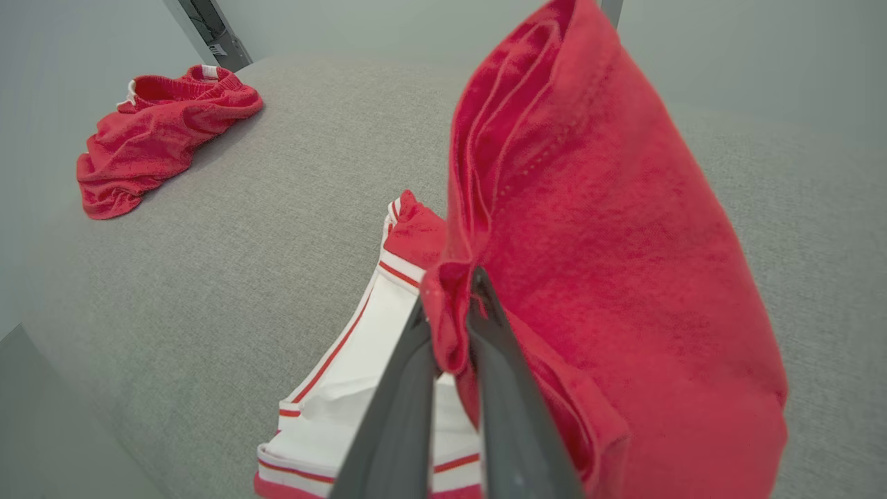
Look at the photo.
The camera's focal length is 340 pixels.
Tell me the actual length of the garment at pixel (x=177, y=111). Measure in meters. About 0.22m.
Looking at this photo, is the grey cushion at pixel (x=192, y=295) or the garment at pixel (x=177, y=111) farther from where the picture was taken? The garment.
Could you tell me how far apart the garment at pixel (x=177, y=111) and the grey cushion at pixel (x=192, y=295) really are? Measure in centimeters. About 19cm.
